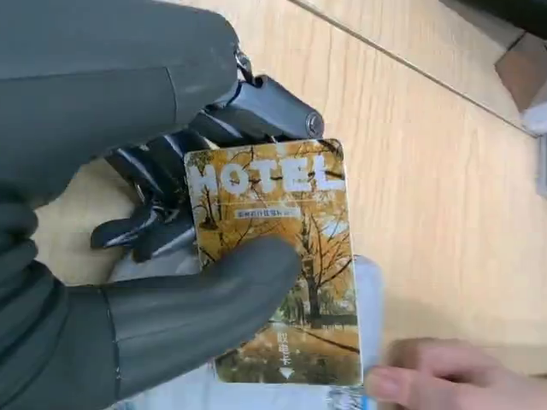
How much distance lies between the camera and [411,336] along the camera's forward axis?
207 mm

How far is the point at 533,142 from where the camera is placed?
12.34 inches

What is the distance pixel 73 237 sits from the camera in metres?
0.138

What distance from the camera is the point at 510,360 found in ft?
0.841

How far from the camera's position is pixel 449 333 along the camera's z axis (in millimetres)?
226

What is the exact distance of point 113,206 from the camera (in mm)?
148

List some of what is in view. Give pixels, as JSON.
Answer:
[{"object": "card", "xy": [325, 263]}]
